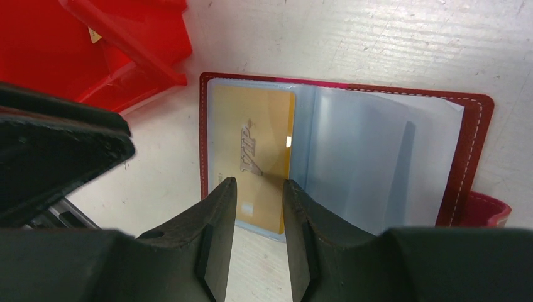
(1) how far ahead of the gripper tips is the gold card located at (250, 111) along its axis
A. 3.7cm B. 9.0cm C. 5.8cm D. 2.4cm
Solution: A
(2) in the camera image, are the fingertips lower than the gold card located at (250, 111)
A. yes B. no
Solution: A
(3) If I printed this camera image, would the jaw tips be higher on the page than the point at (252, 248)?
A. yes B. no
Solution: A
